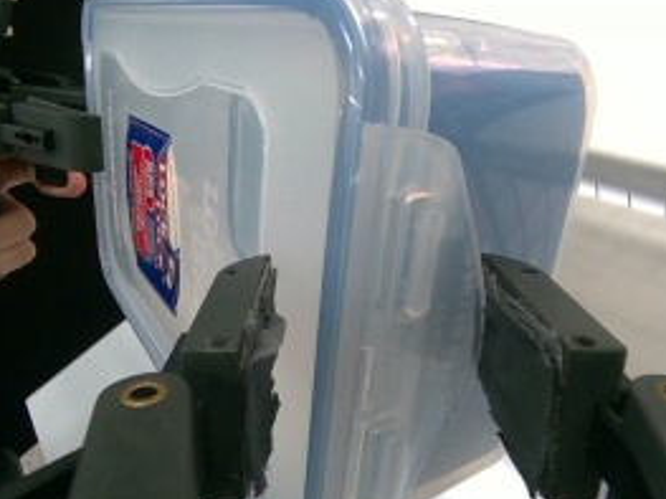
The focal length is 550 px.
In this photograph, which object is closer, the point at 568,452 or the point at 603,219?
the point at 568,452

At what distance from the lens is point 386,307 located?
0.306 ft

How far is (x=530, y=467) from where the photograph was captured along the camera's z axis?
0.260ft

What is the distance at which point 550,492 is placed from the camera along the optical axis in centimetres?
7.5

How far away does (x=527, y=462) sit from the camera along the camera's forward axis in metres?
0.080

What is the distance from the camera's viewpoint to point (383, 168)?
0.085 metres

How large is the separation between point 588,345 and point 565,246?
1.144 ft

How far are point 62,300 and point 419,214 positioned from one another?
1.412m

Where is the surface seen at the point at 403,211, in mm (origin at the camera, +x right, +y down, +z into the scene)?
(11, -6, 89)

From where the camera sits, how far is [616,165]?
42.5 cm

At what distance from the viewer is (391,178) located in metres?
0.086

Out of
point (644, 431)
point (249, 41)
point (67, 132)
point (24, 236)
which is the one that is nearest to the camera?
point (644, 431)

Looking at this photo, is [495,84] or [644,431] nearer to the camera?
[644,431]

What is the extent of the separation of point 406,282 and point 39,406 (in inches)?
22.09

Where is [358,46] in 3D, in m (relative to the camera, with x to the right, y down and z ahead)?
(0.004, -0.030, 0.082)

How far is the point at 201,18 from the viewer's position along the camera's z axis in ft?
0.451

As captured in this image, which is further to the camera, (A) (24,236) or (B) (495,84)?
(A) (24,236)

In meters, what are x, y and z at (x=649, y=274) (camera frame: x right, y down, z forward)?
(0.203, 0.016, 0.352)

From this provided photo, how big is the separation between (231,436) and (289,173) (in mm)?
50

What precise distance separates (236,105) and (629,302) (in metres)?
0.308

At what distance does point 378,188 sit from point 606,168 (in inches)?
15.83

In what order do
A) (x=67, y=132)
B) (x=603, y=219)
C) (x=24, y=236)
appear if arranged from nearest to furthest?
(x=67, y=132)
(x=24, y=236)
(x=603, y=219)

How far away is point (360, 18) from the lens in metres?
0.082
